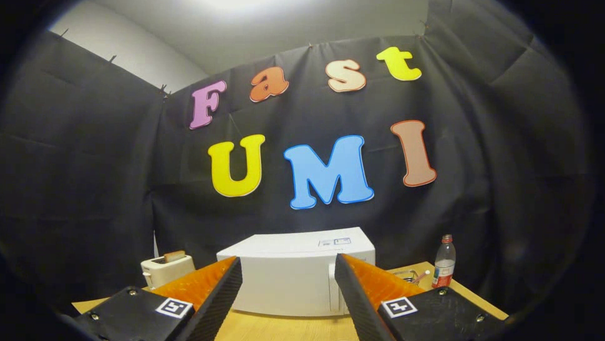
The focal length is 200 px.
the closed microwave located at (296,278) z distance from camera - 41.1 cm
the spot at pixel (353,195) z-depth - 75.5 cm
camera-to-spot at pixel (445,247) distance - 39.3 cm
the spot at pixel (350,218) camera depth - 74.0 cm
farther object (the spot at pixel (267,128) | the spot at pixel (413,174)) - the spot at pixel (267,128)
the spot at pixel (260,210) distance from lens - 83.5 cm
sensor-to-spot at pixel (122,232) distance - 69.9 cm
